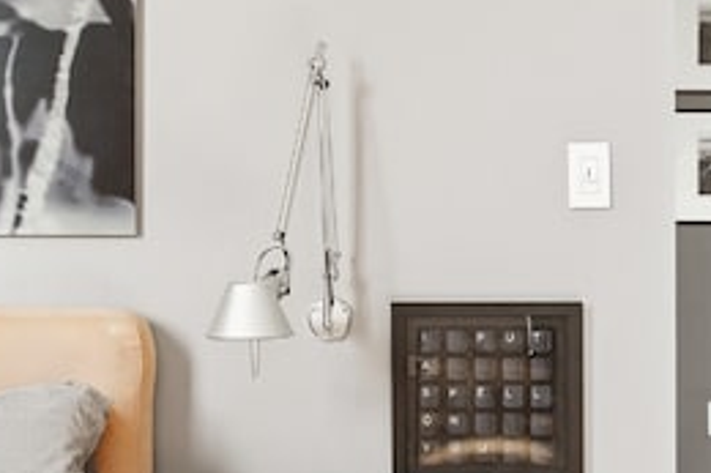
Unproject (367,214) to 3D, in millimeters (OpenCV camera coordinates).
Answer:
(24, -43, 2586)

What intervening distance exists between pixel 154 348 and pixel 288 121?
510 millimetres

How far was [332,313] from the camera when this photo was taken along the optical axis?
2.52 metres

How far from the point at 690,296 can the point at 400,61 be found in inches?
115

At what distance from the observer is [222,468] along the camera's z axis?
261 centimetres

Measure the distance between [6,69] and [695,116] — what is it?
3.28 m

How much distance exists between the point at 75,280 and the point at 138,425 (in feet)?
1.09

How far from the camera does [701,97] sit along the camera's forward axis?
5.18 m

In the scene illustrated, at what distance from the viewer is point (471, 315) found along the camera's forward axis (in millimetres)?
2565

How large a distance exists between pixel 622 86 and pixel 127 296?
1051mm

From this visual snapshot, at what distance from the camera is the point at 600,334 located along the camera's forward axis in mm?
2583

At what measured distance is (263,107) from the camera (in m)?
2.58

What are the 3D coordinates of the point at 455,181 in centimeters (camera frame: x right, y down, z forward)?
(19, -11, 258)

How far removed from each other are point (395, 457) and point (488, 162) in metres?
0.60

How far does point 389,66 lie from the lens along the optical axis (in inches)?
101

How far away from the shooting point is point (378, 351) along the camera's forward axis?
8.52 ft

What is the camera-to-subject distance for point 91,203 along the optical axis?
2.58 metres

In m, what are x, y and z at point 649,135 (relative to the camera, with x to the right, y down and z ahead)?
(0.57, -0.20, 2.56)
